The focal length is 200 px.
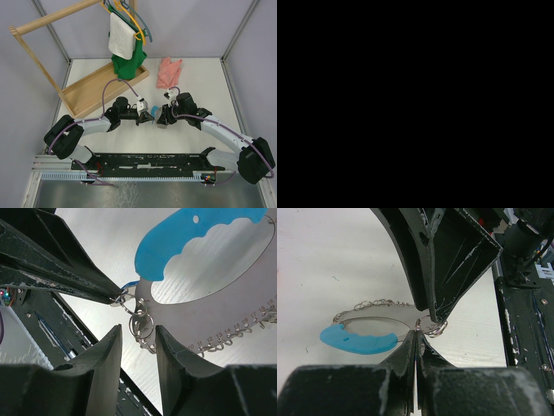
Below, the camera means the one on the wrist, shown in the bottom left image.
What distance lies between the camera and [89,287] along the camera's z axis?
132mm

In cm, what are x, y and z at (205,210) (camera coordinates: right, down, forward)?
(4.7, -7.2, 13.8)

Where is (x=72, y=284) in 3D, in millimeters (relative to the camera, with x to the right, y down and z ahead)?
(-42, -18, 127)

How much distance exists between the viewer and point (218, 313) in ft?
0.667

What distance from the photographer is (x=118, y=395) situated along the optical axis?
317 millimetres

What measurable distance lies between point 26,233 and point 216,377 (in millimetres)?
147

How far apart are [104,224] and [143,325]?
0.190 metres

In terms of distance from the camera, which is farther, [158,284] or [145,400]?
[145,400]

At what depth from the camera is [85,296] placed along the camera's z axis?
0.133 meters

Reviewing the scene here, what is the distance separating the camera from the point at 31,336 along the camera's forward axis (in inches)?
16.63

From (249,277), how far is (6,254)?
20.3 cm

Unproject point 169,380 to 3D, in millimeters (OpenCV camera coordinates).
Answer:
(12, 27, 78)

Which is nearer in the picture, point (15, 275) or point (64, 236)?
point (15, 275)

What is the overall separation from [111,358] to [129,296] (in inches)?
2.61

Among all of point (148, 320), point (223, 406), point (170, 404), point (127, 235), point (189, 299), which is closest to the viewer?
point (223, 406)

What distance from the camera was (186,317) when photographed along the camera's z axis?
19.6cm

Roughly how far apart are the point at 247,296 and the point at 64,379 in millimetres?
198

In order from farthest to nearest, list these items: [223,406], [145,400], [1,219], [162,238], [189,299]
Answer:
1. [145,400]
2. [189,299]
3. [162,238]
4. [1,219]
5. [223,406]

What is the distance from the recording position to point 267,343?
199 millimetres

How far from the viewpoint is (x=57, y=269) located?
0.118 meters

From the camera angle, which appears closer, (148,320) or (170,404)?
(170,404)

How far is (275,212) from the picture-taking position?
0.586 feet

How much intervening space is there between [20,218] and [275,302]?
21.8 cm
